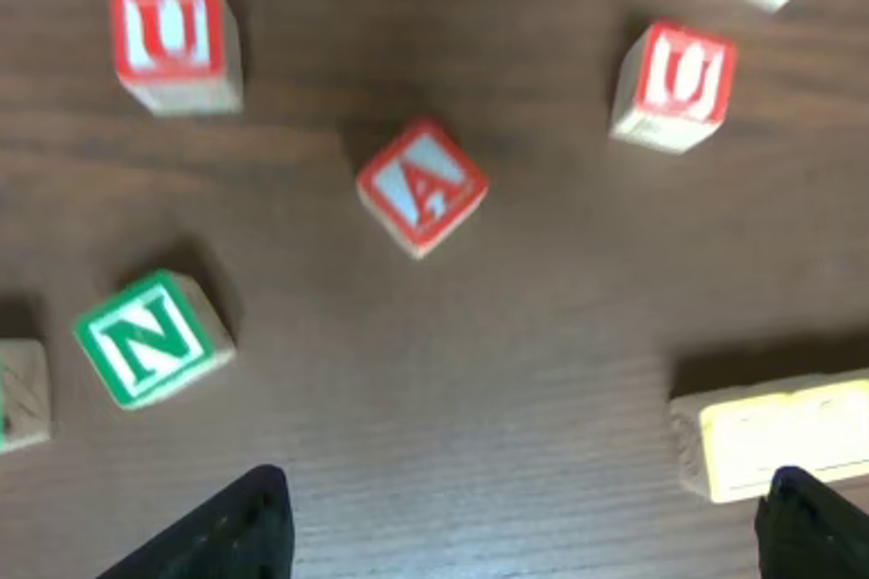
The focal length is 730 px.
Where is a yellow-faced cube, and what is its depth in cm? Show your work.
Location: (834, 411)
Edges: (829, 387), (847, 475)
Size in pixels = √((847 - 829)² + (475 - 387)²) = 90 px
Real size ≈ 2.9 cm
Distance = focal length × real size / size in pixels = 730 × 2.9 / 90 = 23.5 cm
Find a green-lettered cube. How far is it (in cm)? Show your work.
Location: (151, 339)
Edges: (125, 292), (184, 388)
Size in pixels = √((184 - 125)² + (388 - 292)²) = 113 px
Real size ≈ 3.2 cm
Distance = focal length × real size / size in pixels = 730 × 3.2 / 113 = 20.7 cm
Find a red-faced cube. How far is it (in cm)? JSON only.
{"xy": [172, 23], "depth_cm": 21.5}
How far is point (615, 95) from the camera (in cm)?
26.7
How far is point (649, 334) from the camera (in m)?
0.26
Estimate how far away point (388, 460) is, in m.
0.24
